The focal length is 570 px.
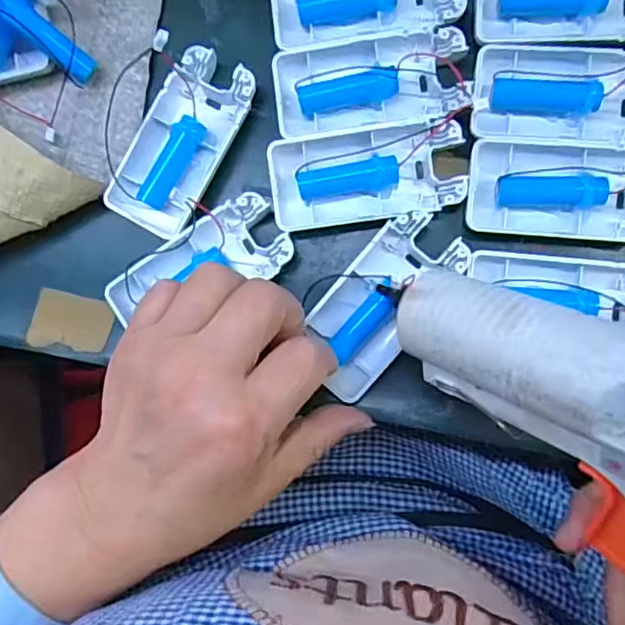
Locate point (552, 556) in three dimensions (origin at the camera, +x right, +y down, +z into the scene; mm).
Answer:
(124, 126, 297)

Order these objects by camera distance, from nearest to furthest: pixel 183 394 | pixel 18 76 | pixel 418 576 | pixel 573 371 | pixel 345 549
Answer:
pixel 573 371
pixel 183 394
pixel 418 576
pixel 345 549
pixel 18 76

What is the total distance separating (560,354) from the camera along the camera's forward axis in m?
0.190

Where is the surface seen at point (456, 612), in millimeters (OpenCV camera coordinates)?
(57, 118, 225)

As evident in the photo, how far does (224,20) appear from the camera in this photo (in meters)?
0.304

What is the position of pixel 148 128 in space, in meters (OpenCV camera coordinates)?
(-0.085, -0.095, 0.298)

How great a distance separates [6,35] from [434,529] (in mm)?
339

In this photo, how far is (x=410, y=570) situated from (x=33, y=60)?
319 mm

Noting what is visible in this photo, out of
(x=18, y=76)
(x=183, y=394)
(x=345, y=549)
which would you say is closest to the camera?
(x=183, y=394)

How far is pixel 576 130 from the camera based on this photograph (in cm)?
27.6

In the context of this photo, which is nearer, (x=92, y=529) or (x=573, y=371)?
(x=573, y=371)

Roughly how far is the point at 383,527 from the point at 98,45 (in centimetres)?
29.2

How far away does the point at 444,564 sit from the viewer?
254 millimetres

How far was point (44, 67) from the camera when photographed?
307 millimetres

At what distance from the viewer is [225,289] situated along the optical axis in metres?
0.232

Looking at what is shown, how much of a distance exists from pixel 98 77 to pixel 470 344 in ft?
0.794

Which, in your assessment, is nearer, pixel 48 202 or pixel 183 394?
pixel 183 394

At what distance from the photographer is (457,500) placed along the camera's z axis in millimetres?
313

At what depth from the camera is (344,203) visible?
0.950ft

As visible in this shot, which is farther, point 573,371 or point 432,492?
point 432,492

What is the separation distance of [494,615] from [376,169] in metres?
0.203

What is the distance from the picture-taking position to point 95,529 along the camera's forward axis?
0.748 ft

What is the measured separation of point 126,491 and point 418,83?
0.774 feet
